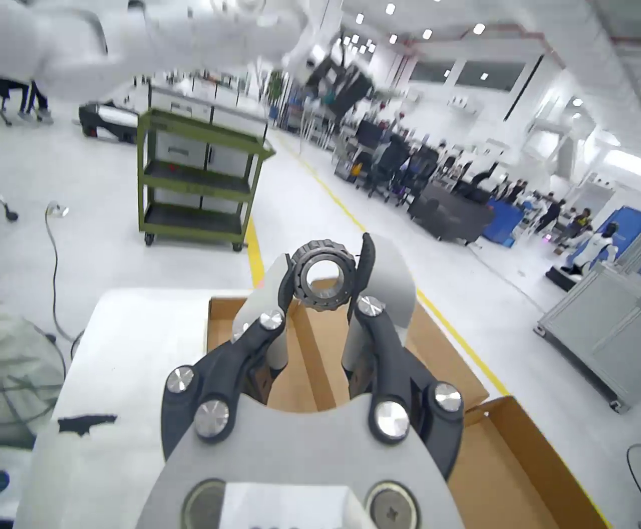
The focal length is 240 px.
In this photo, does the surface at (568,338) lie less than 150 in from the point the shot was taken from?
Yes.
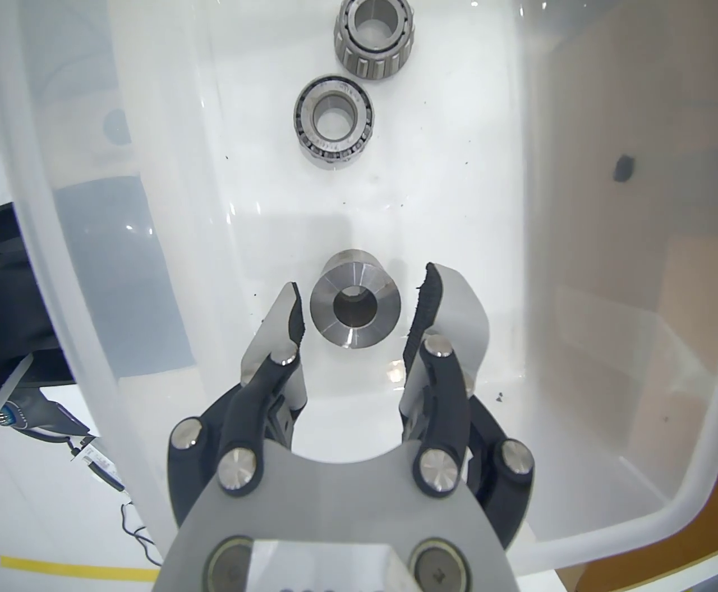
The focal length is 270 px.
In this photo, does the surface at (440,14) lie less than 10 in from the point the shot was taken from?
Yes.
